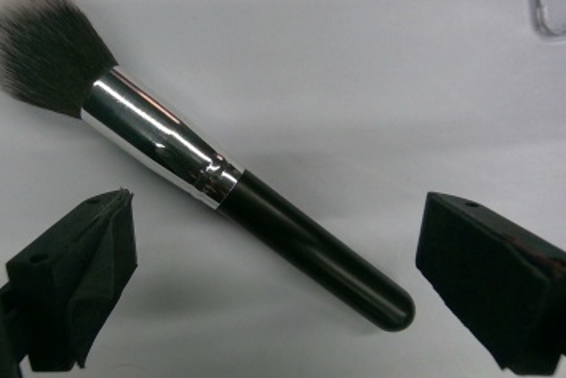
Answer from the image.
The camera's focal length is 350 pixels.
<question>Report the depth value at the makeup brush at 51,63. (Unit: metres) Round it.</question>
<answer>The depth is 0.10 m.</answer>
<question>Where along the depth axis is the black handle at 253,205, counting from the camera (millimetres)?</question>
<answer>The black handle at 253,205 sits about 110 mm away.</answer>
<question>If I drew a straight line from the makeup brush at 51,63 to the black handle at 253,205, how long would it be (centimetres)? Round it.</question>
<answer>approx 7 cm</answer>
